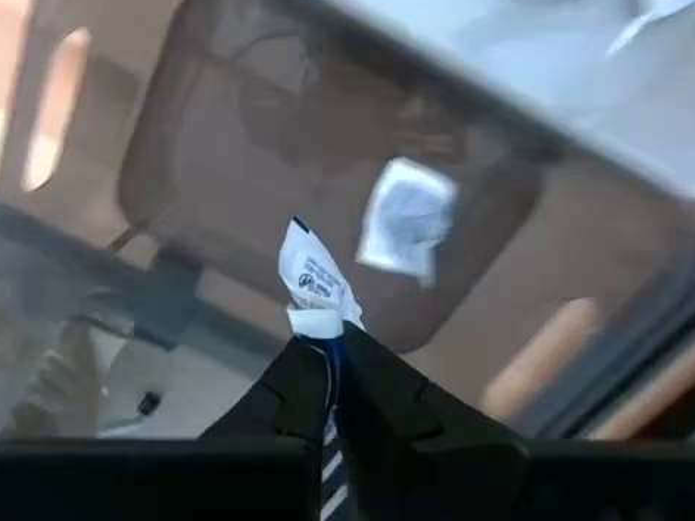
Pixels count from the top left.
Input: Verify: width of the thin white packet at (408, 218) > 0.017 metres?
Output: Yep
